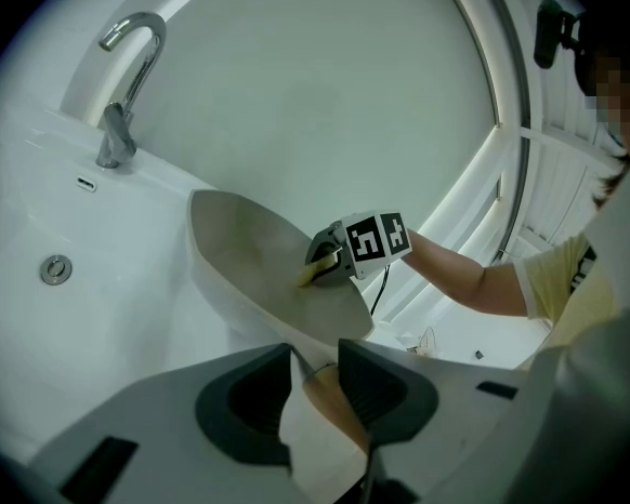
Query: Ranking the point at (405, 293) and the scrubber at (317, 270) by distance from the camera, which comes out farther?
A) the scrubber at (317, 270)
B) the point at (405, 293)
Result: B
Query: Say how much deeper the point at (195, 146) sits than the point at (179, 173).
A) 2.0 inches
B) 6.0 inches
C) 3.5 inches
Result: C
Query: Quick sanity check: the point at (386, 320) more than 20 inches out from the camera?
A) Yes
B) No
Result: A
